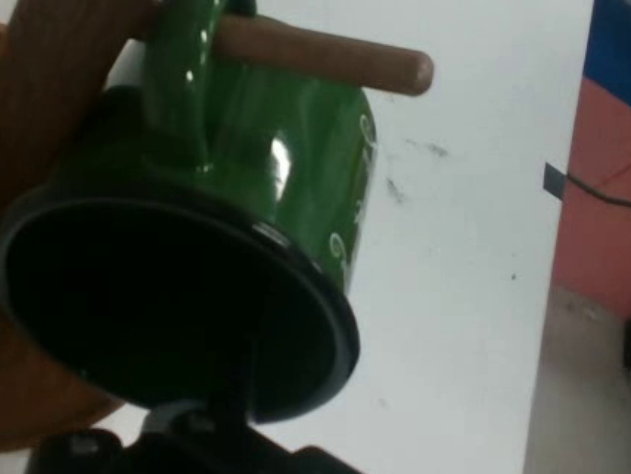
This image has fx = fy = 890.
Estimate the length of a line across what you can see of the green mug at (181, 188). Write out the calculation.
Real size ≈ 7.7 cm
Edges: (87, 120), (353, 315)
Size in the image = √((353 - 87)² + (315 - 120)²) = 330 px
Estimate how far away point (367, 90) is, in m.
0.417
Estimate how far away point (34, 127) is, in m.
0.212
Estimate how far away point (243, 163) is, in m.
0.192
